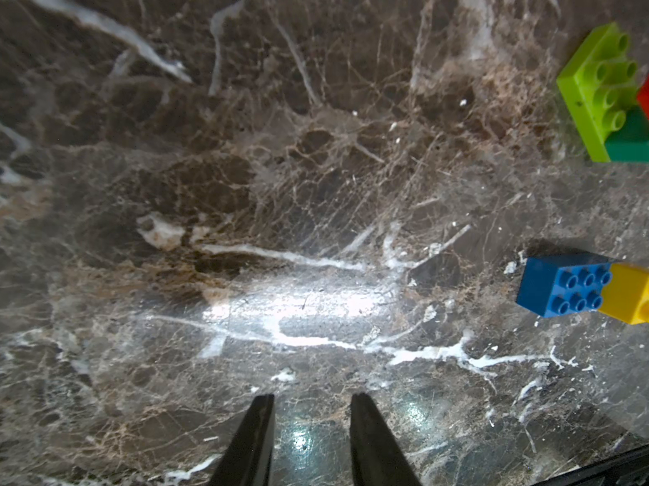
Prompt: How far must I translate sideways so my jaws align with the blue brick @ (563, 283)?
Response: 0.152 m right

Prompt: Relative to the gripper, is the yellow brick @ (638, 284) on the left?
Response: nope

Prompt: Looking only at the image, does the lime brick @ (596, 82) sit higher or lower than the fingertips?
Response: higher

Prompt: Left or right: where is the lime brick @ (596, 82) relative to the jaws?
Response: right

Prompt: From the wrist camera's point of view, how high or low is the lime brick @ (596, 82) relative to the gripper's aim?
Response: 0.096 m up

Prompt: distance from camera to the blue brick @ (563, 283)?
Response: 0.168 m

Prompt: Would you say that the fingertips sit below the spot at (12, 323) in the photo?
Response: yep

